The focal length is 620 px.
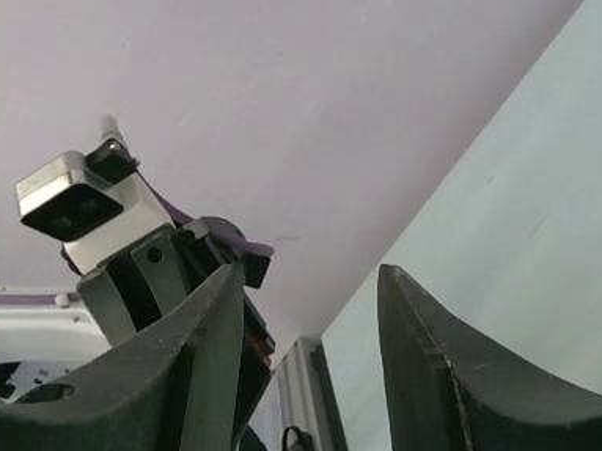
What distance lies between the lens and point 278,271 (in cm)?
93.1

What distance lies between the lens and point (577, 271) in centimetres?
51.8

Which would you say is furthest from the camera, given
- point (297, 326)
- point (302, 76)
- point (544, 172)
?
point (297, 326)

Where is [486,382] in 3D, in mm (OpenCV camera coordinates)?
(24, 20, 78)

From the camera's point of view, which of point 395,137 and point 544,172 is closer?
point 544,172

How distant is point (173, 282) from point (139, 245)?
2.7cm

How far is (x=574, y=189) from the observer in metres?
0.580

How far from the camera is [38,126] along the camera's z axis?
80.6 centimetres

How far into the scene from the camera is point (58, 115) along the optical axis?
2.632ft

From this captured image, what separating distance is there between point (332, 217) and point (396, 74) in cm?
22.3

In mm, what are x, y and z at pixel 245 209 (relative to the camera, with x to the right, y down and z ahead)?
(-78, -23, 884)

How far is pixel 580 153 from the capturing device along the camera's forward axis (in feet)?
1.980

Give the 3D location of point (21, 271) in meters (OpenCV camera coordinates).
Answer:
(-0.398, 0.064, 0.884)

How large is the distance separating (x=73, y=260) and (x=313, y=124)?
541 mm

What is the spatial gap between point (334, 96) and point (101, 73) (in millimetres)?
304

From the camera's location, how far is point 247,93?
815mm

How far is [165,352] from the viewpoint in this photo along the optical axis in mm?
92

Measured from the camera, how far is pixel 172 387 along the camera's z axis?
0.263 feet

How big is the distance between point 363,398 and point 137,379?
0.655 m

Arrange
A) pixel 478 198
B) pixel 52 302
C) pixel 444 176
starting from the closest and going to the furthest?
pixel 52 302 → pixel 478 198 → pixel 444 176

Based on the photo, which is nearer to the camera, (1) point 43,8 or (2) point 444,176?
(1) point 43,8

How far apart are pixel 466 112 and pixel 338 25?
216mm

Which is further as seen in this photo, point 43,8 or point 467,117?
point 467,117
